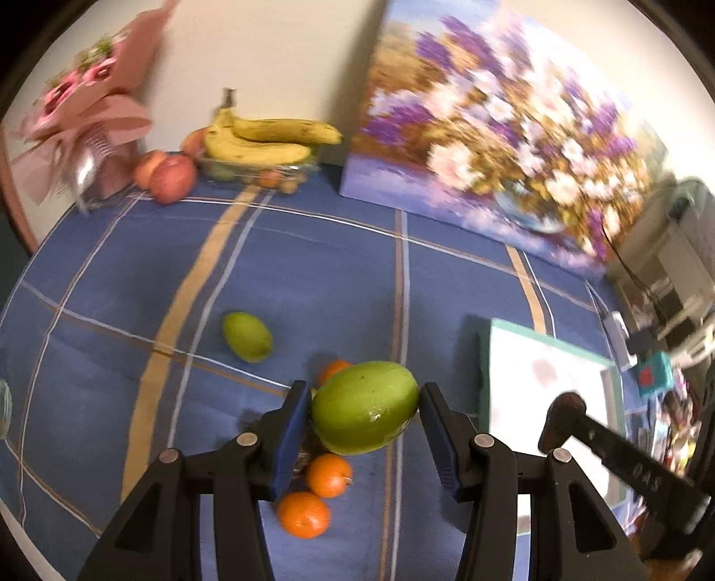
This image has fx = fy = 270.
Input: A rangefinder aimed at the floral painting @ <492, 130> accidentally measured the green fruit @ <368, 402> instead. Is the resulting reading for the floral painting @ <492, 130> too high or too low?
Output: Too low
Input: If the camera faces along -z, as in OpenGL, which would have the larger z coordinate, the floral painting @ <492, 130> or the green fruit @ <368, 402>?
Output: The green fruit
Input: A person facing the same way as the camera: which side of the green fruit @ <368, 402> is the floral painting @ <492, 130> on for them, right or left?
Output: Right
